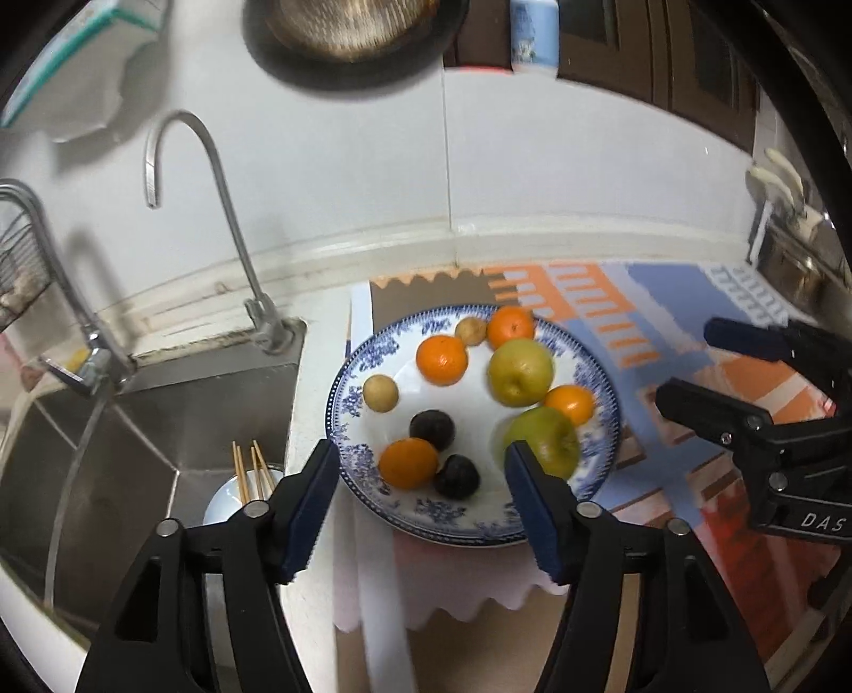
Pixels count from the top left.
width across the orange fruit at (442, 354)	39 millimeters
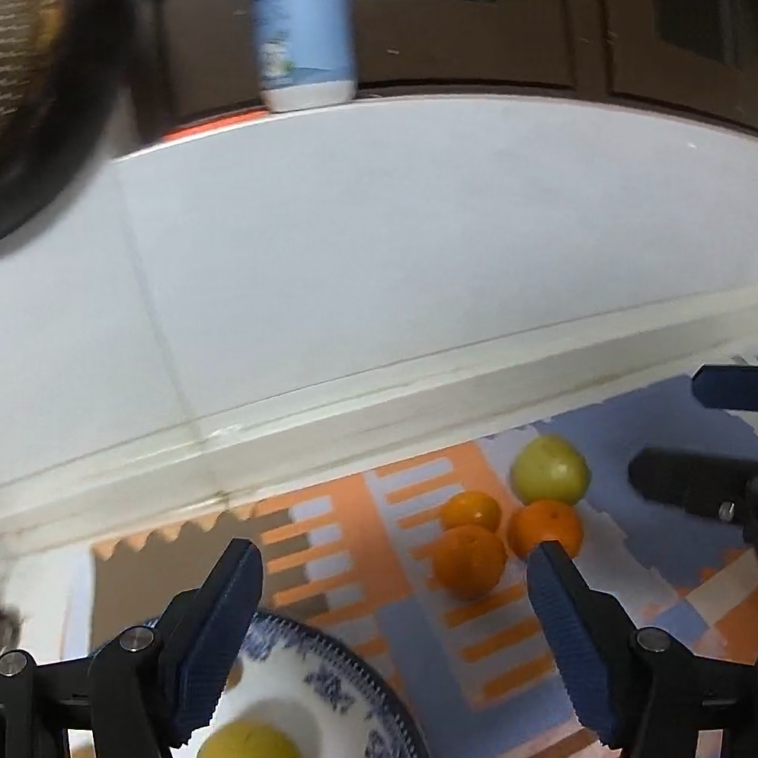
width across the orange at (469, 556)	39 millimeters
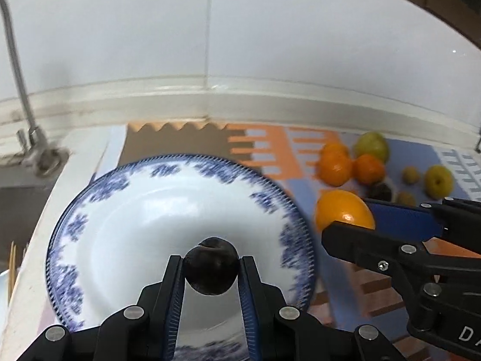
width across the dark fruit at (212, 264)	26 millimeters
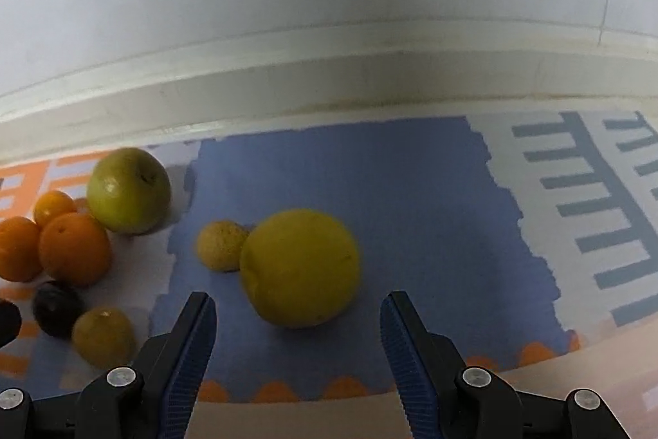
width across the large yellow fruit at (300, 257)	47 millimeters
